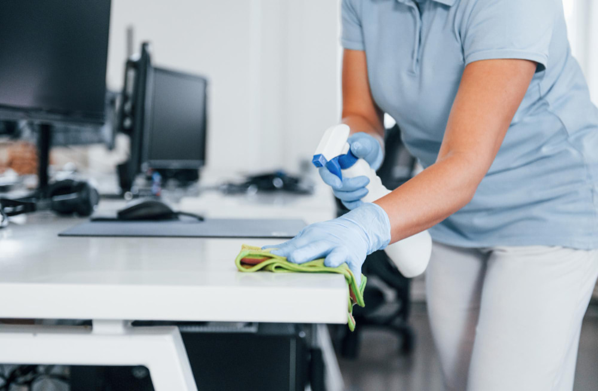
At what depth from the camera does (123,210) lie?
1.00 meters

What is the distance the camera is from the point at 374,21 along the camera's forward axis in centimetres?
110

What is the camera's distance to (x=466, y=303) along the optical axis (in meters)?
1.14

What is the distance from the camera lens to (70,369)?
844mm

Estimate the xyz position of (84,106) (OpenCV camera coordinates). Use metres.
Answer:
(-0.51, -0.21, 1.23)

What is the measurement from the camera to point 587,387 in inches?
86.4

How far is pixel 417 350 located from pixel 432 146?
1803 millimetres

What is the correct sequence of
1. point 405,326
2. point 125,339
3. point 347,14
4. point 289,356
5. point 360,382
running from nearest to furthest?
point 125,339 → point 289,356 → point 347,14 → point 360,382 → point 405,326

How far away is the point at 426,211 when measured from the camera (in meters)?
0.73

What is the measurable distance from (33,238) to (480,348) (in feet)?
2.68

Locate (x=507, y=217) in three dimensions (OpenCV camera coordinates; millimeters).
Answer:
(416, 45, 1034)

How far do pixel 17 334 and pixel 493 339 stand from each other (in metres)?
0.79

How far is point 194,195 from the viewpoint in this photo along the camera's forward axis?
6.01 ft

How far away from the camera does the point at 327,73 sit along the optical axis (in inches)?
159

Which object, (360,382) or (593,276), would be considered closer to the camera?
(593,276)

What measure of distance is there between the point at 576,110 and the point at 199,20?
11.7 ft

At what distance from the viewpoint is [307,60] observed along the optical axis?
4.08 meters

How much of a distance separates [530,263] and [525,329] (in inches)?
4.8

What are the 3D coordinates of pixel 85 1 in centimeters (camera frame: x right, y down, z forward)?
(-48, -43, 115)

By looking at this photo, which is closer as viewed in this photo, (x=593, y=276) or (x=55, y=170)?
(x=593, y=276)

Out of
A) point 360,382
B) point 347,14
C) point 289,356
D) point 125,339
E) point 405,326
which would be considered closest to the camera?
point 125,339

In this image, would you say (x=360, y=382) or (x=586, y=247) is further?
(x=360, y=382)

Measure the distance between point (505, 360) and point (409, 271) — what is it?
278 mm
